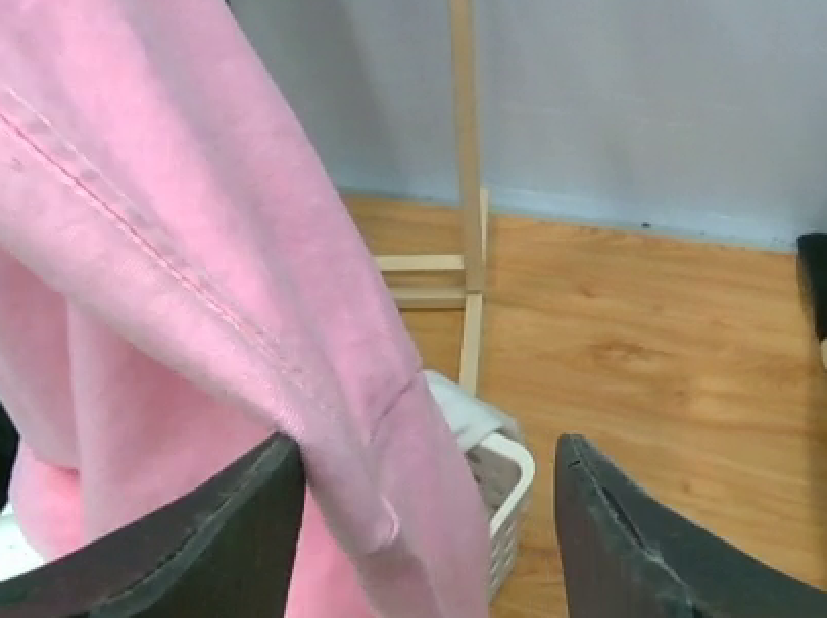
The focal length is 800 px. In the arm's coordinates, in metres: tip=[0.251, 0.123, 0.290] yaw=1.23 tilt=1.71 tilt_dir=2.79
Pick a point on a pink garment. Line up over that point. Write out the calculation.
Pink garment: pixel (162, 280)
Where the gripper would land: below the image
Offset right in the image ≈ -0.044 m
Offset up in the image ≈ 0.012 m
Image right, in the arm's axes = (cos(yaw), sin(yaw)) = (cos(1.23), sin(1.23)) = (0.334, 0.942)
Image up, in the arm's axes = (-sin(yaw), cos(yaw)) = (-0.942, 0.334)
Move = offset right × image right + offset up × image up = -0.044 × (0.334, 0.942) + 0.012 × (-0.942, 0.334) = (-0.026, -0.037) m
Target = tip + move = (0.251, 0.123) + (-0.026, -0.037) = (0.225, 0.086) m
Distance to move = √((-0.026)² + (-0.037)²) = 0.045 m
Lined up before moving (within 0.02 m)? 0.045 ≥ 0.02, so no
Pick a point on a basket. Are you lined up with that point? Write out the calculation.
Basket: pixel (501, 464)
Where the gripper would land: below the image
Offset right in the image ≈ 0.018 m
Offset up in the image ≈ 0.168 m
Image right, in the arm's axes = (cos(yaw), sin(yaw)) = (cos(1.23), sin(1.23)) = (0.334, 0.942)
Image up, in the arm's axes = (-sin(yaw), cos(yaw)) = (-0.942, 0.334)
Move = offset right × image right + offset up × image up = 0.018 × (0.334, 0.942) + 0.168 × (-0.942, 0.334) = (-0.152, 0.073) m
Target = tip + move = (0.251, 0.123) + (-0.152, 0.073) = (0.099, 0.196) m
Distance to move = √((-0.152)² + 0.073²) = 0.169 m
Lined up (within 0.02 m)? 0.169 ≥ 0.02, so no
